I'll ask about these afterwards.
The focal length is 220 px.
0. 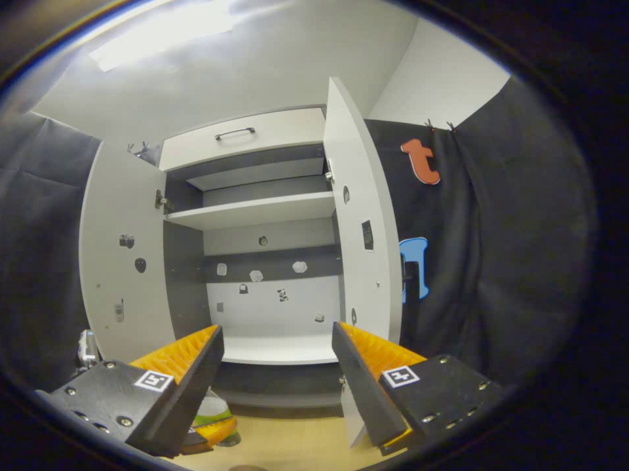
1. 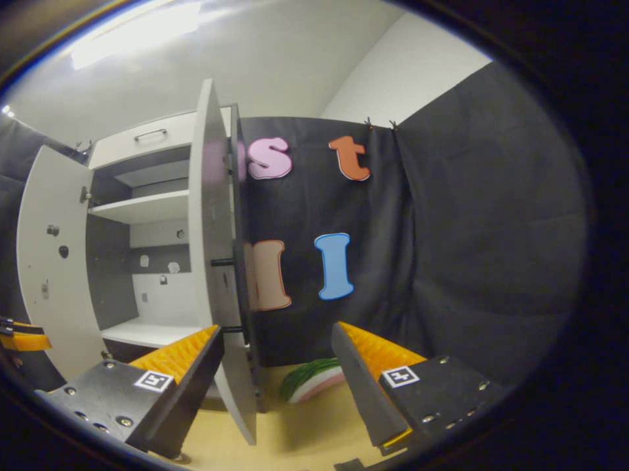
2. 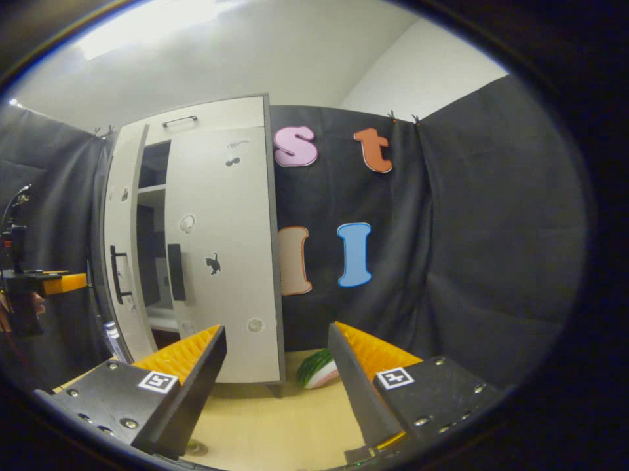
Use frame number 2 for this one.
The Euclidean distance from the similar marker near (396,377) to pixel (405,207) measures 99 cm.
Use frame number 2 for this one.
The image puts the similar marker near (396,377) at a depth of 7 cm.
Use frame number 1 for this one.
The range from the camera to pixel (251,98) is 172 cm.
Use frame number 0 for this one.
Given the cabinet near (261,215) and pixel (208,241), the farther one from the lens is pixel (208,241).
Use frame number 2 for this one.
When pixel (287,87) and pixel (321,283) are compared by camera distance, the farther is pixel (287,87).
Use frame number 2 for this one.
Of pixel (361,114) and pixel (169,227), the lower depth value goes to pixel (169,227).
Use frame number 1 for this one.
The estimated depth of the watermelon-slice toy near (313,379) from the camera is 56 cm.
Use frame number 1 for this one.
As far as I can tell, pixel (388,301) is 95 cm from the camera.
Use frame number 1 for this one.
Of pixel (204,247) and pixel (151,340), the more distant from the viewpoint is pixel (151,340).
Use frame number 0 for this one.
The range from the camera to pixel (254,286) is 74 cm.
